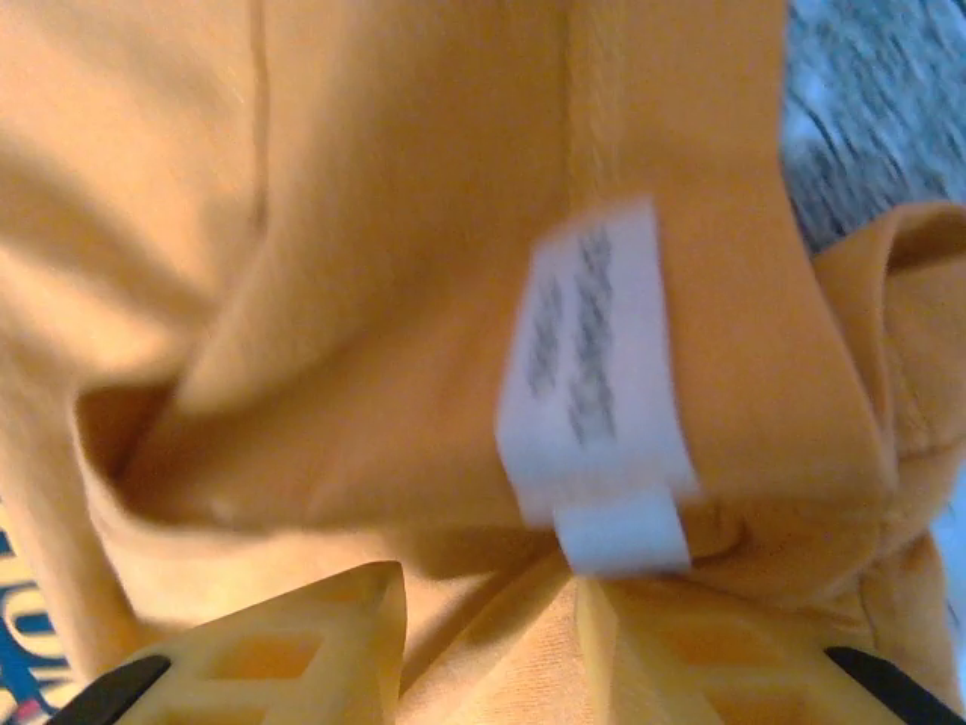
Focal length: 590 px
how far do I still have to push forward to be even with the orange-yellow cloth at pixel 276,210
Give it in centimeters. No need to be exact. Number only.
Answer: 2
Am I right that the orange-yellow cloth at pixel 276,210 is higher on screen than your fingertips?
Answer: yes
